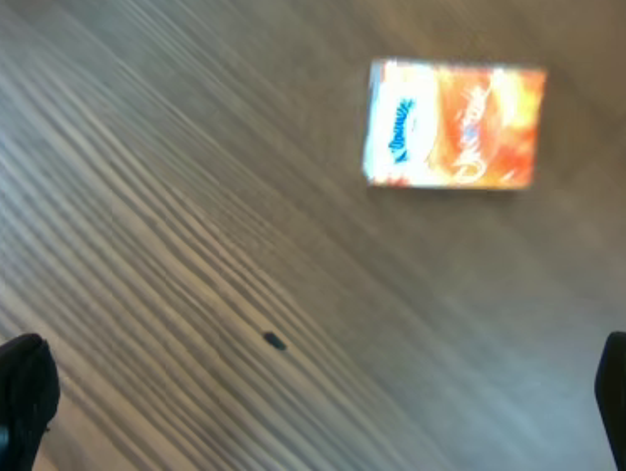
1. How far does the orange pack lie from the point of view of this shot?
231 mm.
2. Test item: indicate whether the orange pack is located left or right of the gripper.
Right.
